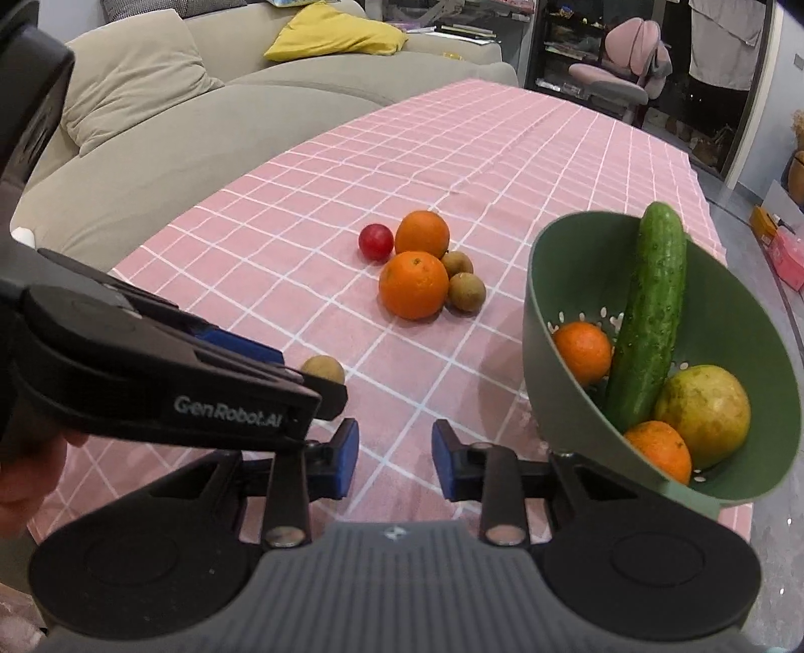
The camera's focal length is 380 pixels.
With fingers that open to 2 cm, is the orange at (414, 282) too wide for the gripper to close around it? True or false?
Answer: True.
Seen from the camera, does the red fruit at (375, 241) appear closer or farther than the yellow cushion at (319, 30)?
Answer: Closer.
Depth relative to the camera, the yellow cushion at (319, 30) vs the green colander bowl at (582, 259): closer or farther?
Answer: Farther.
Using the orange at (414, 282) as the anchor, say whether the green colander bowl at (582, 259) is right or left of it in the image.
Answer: Right.
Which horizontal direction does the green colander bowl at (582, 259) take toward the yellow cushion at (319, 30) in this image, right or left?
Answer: Left.
